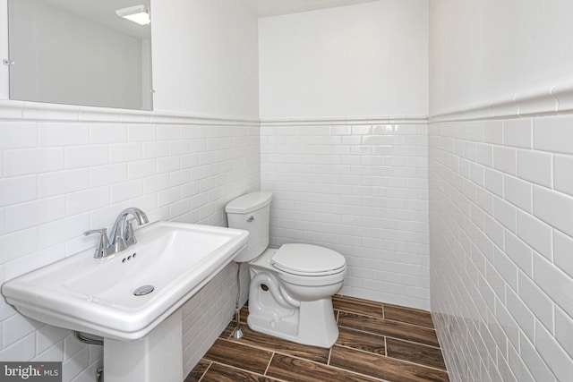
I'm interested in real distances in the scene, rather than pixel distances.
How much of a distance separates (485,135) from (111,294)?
4.46 ft

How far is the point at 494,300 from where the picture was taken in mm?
962

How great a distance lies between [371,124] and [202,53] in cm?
126

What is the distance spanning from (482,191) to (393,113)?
4.20 ft

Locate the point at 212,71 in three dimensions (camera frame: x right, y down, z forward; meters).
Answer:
(-0.45, -0.72, 1.86)

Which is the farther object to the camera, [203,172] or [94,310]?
[203,172]

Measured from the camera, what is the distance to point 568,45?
1.99ft

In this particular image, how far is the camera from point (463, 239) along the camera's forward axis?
132cm

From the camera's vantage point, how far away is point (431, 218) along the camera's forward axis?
2113 mm

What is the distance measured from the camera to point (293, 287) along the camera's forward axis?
6.16ft

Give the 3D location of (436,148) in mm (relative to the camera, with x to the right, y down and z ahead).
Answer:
(931, -267, 1912)

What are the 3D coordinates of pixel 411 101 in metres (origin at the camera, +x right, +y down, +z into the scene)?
(0.89, -0.64, 2.19)

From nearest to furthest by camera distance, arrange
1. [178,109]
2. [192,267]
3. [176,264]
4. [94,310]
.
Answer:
1. [94,310]
2. [192,267]
3. [176,264]
4. [178,109]

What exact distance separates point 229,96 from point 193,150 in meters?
0.56

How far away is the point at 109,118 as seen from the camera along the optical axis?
3.86 ft

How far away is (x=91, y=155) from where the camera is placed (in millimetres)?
1113

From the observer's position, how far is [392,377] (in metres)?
1.64

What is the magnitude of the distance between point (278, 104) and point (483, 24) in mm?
1614

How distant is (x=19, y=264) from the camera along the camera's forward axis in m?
0.90

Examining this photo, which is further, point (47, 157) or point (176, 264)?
point (176, 264)

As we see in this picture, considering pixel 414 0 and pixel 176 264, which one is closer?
pixel 176 264

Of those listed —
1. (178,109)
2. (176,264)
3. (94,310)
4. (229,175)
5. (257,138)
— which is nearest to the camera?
(94,310)

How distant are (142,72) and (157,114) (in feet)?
0.60
